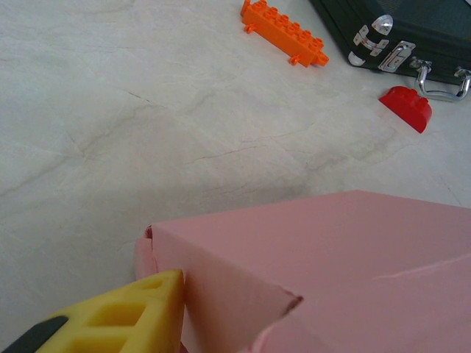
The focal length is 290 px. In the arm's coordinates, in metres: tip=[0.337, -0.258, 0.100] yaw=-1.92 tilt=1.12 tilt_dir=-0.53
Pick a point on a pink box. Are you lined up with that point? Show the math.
Pink box: at (352, 284)
Spot straight below the gripper: (180, 327)
Gap right in the image ≈ 0.018 m
Gap up in the image ≈ -0.006 m (measured in the arm's xy plane; from this camera angle, the point appears above the landing spot)
Image right, in the arm's axes = (cos(yaw), sin(yaw)) = (cos(-1.92), sin(-1.92)) = (-0.342, -0.940)
Image up, in the arm's axes = (-sin(yaw), cos(yaw)) = (0.940, -0.342)
Move = gap right × image right + gap up × image up = 0.018 × (-0.342, -0.940) + (-0.006) × (0.940, -0.342) = (-0.012, -0.015) m
New position = tip + move = (0.337, -0.258) + (-0.012, -0.015) = (0.325, -0.273) m
Distance to move = √((-0.012)² + (-0.015)²) = 0.019 m
Lined up (within 0.02 m)? 0.019 < 0.02, so yes
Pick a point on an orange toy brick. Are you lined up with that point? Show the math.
Orange toy brick: at (262, 18)
Spot straight below the gripper: (180, 327)
Gap right in the image ≈ 0.055 m
Gap up in the image ≈ 0.313 m
Image right, in the arm's axes = (cos(yaw), sin(yaw)) = (cos(-1.92), sin(-1.92)) = (-0.342, -0.940)
Image up, in the arm's axes = (-sin(yaw), cos(yaw)) = (0.940, -0.342)
Move = gap right × image right + gap up × image up = 0.055 × (-0.342, -0.940) + 0.313 × (0.940, -0.342) = (0.275, -0.159) m
New position = tip + move = (0.337, -0.258) + (0.275, -0.159) = (0.612, -0.417) m
Distance to move = √(0.275² + (-0.159)²) = 0.318 m
Lined up (within 0.02 m)? 0.318 ≥ 0.02, so no
